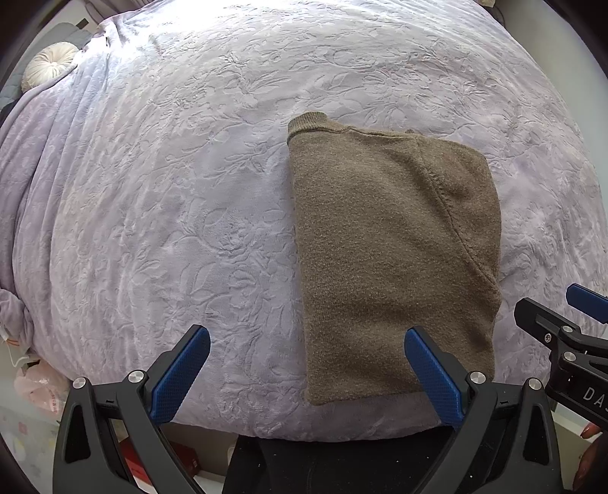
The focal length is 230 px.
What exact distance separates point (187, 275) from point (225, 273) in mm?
52

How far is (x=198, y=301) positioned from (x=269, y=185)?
0.515 ft

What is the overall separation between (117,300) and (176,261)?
13.2 cm

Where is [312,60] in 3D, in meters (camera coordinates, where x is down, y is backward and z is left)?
(-0.305, -0.263, -0.010)

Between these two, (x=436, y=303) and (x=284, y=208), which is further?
(x=284, y=208)

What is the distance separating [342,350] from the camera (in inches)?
7.11

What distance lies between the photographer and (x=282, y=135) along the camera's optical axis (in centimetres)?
25.8

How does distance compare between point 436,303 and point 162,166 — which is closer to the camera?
point 436,303

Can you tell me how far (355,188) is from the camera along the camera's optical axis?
199 millimetres

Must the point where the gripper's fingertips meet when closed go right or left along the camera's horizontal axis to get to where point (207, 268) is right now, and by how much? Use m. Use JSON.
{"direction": "left", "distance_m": 0.113}

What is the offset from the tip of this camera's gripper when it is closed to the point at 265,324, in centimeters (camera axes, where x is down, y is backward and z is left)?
(3.3, -11.2, 4.2)

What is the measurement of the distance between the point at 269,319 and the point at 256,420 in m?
0.132

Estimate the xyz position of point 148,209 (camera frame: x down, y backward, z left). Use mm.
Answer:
(-72, -276, 223)

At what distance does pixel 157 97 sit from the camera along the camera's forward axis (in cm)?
30.4

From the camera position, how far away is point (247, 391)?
0.234 meters

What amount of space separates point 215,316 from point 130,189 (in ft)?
0.827

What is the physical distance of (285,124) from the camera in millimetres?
260

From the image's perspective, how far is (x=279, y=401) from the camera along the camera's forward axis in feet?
0.760

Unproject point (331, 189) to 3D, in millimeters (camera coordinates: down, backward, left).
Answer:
(-63, -201, -22)

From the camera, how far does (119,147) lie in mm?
307

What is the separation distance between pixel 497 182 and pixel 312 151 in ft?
0.776

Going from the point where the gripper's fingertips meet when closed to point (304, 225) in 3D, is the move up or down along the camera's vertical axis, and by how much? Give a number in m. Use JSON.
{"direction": "up", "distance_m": 0.065}

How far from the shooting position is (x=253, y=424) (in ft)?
0.760

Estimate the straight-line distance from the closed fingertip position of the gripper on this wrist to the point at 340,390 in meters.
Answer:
0.095
